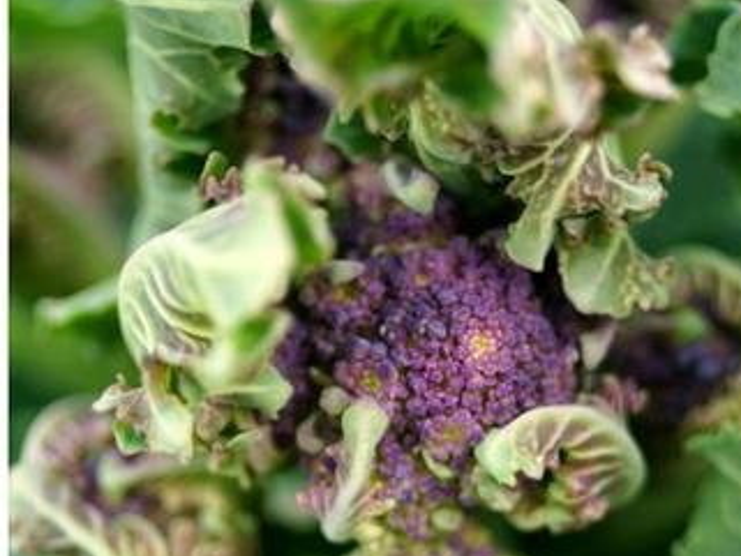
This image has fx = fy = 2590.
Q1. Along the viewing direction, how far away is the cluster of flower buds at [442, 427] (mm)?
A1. Approximately 478 millimeters.

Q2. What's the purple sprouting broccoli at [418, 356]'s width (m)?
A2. Approximately 0.055 meters.

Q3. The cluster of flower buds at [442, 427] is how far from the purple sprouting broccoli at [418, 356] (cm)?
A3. Approximately 1.4 centimeters.

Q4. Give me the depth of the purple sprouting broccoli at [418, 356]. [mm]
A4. Approximately 478 millimeters.

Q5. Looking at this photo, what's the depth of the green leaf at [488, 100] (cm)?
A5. Approximately 43.1 centimeters.

